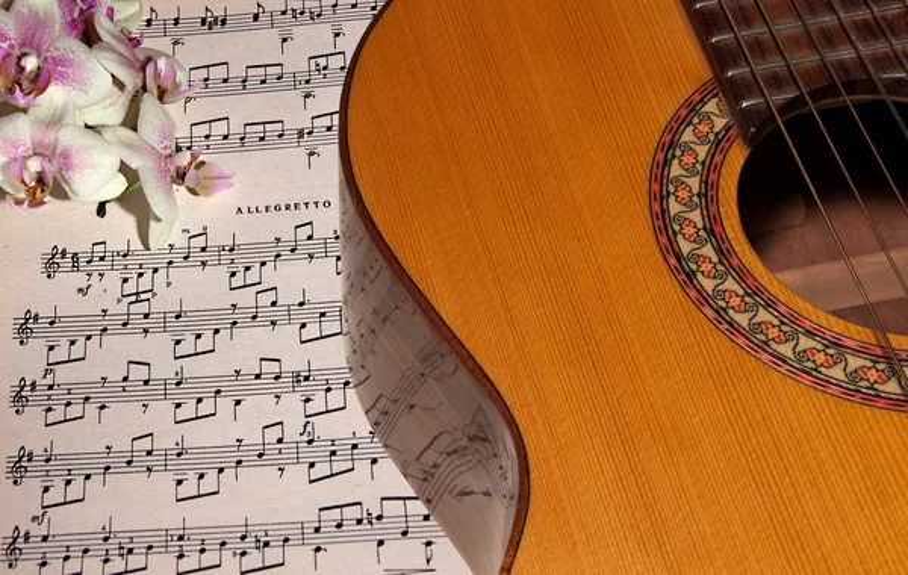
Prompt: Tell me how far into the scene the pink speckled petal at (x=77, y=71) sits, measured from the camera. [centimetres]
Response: 46.1 cm

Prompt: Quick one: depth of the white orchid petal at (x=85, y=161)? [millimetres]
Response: 466 mm

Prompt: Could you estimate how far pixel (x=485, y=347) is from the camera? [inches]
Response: 15.3 in

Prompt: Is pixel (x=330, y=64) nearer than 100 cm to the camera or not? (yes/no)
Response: yes

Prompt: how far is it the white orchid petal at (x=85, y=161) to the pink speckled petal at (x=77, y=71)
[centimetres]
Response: 2.5 cm

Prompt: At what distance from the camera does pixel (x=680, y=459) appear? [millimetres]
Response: 372 mm

